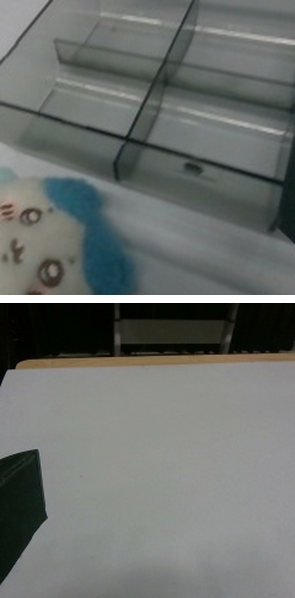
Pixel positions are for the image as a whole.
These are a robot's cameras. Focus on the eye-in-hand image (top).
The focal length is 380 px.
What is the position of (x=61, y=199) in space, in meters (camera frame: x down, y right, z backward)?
(0.019, -0.032, -0.135)

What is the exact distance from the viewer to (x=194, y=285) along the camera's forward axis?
14.7 centimetres

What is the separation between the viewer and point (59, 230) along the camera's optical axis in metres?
0.124

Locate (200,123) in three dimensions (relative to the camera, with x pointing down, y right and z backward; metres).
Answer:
(-0.012, 0.024, -0.188)

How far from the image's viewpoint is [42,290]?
11.4 centimetres

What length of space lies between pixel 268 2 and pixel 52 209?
0.532ft

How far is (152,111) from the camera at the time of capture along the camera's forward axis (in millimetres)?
178

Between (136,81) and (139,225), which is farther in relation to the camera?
(136,81)

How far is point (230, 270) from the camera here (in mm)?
150

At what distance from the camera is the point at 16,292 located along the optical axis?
11.3cm

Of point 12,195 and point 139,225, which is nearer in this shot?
point 12,195

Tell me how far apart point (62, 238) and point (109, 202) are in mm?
45

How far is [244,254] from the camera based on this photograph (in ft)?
0.504

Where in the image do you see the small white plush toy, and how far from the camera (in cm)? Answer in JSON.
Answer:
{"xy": [50, 264], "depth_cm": 11.7}

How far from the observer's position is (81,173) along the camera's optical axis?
172mm

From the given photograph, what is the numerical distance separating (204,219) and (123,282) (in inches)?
1.87

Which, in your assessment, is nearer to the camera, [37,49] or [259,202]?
[259,202]
